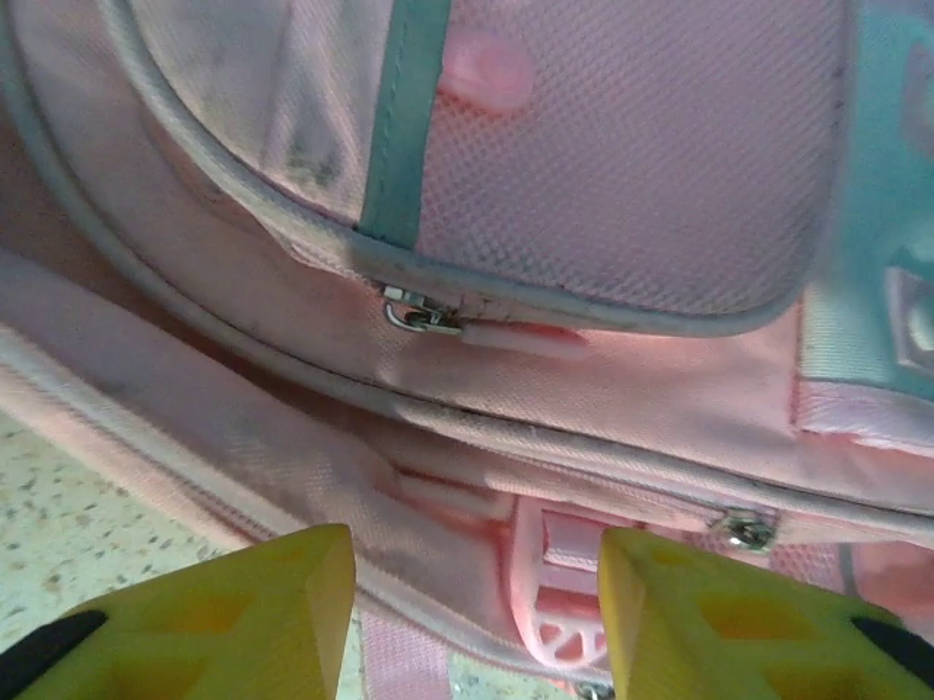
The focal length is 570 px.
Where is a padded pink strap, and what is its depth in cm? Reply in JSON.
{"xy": [403, 662], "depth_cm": 16.6}
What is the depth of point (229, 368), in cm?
11.4
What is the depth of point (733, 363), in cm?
12.8
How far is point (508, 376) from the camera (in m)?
0.119
